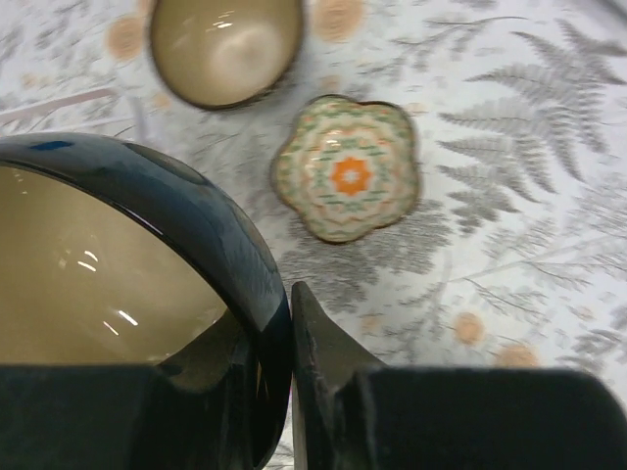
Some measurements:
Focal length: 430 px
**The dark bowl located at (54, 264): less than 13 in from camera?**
Yes

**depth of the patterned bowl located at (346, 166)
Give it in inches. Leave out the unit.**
12

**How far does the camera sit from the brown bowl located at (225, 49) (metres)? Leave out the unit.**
0.33

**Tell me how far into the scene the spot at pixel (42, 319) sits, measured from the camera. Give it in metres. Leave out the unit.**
0.15

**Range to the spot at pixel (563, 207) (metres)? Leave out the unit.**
0.30

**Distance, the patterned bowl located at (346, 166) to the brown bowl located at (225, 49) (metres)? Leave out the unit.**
0.13

